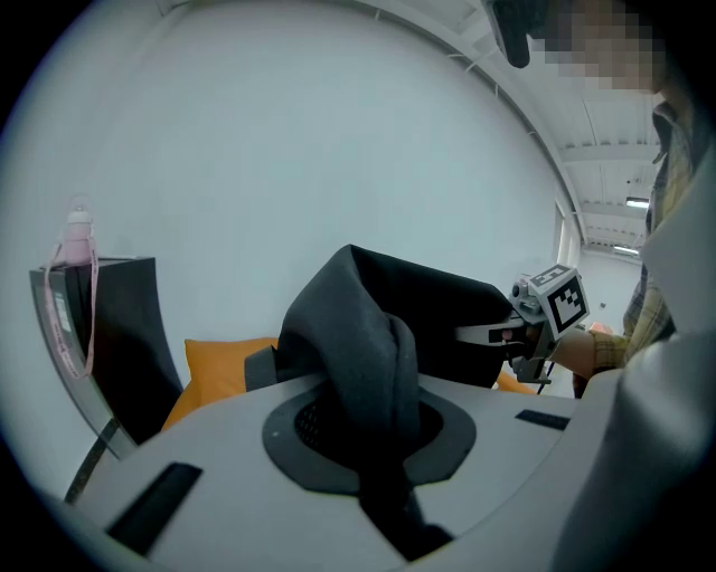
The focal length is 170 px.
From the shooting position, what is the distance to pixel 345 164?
0.571m

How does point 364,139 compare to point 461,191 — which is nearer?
point 364,139

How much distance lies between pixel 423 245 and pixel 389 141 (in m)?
0.495

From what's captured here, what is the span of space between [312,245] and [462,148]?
99.7 centimetres

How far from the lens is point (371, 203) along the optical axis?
0.638m

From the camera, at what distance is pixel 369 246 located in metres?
0.674

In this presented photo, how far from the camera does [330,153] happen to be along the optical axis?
1.782 ft

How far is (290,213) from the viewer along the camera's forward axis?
0.554 meters

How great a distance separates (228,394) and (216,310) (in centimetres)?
31.2

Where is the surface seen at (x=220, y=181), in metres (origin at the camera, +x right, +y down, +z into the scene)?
(-0.483, -0.366, 0.439)

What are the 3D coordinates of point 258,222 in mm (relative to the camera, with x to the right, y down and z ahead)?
(-350, -221, 524)

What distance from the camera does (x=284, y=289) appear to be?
60.3 centimetres

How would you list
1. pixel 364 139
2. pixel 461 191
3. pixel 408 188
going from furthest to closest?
pixel 461 191 > pixel 408 188 > pixel 364 139

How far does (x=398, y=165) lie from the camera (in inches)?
24.99

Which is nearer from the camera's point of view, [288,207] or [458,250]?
[288,207]

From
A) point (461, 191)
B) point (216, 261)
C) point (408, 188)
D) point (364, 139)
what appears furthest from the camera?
point (461, 191)

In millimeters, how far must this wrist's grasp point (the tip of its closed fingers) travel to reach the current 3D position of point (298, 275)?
559

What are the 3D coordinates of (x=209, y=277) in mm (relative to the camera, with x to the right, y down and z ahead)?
(-544, -29, 501)

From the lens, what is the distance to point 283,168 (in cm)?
50.5

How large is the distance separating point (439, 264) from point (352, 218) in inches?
19.31

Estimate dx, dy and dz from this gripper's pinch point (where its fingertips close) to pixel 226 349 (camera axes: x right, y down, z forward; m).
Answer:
(-0.466, 0.168, 0.368)

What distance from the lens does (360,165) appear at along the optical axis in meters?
0.589

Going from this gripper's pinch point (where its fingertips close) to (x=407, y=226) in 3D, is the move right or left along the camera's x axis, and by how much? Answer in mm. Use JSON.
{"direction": "right", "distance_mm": 208}

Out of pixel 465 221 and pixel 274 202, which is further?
pixel 465 221

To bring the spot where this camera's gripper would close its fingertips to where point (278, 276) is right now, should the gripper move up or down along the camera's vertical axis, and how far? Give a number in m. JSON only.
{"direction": "up", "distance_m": 0.087}

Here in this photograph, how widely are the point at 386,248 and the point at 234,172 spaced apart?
65.5 centimetres

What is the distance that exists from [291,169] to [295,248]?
0.966 ft
